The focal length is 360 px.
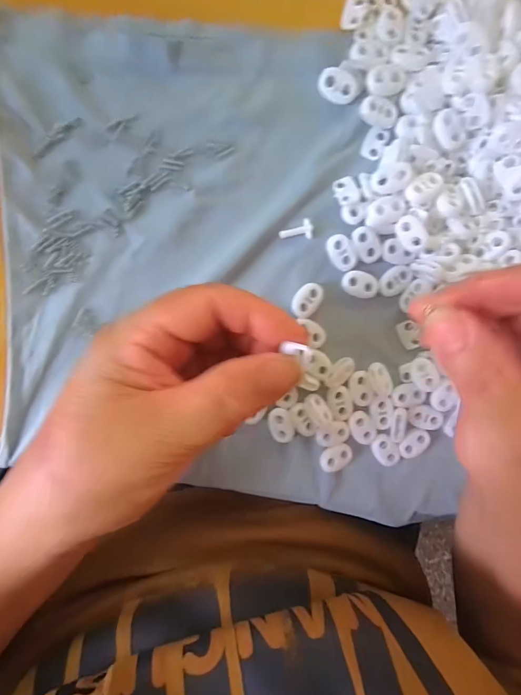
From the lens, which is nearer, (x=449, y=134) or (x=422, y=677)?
(x=422, y=677)

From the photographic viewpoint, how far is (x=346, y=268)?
22.0cm

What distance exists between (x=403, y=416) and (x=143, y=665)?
0.19 metres

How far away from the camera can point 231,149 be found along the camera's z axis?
0.681ft

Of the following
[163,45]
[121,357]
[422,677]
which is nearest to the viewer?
[121,357]

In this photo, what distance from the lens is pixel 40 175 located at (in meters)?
0.20

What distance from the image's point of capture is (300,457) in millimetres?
231

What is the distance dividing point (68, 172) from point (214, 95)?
0.304 ft

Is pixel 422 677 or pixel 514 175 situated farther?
pixel 514 175

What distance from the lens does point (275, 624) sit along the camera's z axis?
178 millimetres

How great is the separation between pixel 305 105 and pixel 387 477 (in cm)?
23.6

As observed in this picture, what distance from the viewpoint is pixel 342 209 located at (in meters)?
0.22

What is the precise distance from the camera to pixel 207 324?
136mm

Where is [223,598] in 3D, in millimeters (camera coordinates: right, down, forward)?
(-20, 139, 201)

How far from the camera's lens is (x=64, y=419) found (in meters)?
0.13

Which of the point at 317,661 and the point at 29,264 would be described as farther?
the point at 29,264

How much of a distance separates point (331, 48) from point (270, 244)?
0.379ft

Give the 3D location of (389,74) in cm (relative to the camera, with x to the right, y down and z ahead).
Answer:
(7.3, -15.4, 20.5)

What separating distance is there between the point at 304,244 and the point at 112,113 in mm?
128

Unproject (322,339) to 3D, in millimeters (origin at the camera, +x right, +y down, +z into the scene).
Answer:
(38, -5, 222)

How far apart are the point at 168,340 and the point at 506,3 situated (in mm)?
256

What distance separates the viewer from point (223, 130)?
205 mm

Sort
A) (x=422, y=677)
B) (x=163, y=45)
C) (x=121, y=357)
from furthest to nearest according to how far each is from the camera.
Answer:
(x=163, y=45) → (x=422, y=677) → (x=121, y=357)
